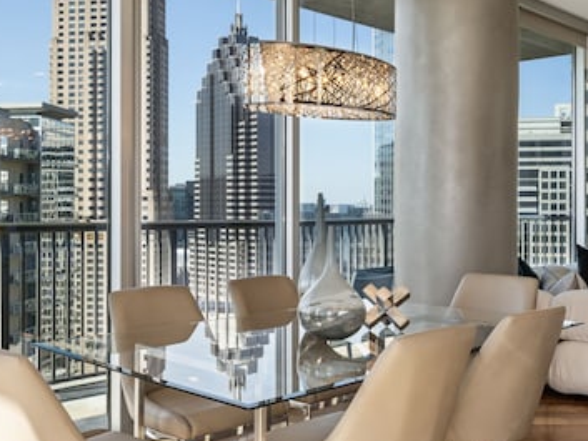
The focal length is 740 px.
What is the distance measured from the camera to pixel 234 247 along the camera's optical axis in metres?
4.47

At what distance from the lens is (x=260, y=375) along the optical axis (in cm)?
229

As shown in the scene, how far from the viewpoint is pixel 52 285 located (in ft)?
11.6

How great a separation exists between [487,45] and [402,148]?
80 centimetres

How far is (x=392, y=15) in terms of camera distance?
5.20m

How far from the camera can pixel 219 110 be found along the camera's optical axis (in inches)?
166

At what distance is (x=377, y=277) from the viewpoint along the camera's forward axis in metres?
5.48

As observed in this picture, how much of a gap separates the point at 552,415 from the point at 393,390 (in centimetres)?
268

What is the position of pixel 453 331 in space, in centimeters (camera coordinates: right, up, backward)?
(44, -31, -207)

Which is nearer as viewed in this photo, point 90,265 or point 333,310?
point 333,310

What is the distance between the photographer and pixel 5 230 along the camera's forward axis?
3.28m

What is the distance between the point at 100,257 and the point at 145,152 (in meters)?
0.60

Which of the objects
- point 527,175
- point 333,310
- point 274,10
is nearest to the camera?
point 333,310

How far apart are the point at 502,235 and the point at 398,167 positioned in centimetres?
75

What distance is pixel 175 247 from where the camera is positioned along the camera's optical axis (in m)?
4.12

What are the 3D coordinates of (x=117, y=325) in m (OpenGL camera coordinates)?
(-0.70, -0.42, -2.91)

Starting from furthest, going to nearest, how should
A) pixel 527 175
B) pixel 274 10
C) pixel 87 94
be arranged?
pixel 527 175
pixel 274 10
pixel 87 94

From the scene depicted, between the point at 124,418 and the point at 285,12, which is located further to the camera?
the point at 285,12

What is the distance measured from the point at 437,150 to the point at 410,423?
2.69m

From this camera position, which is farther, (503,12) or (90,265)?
(503,12)

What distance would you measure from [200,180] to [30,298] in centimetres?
117

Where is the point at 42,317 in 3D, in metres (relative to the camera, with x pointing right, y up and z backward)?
(-1.20, -0.46, -3.49)

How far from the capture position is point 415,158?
15.0 ft
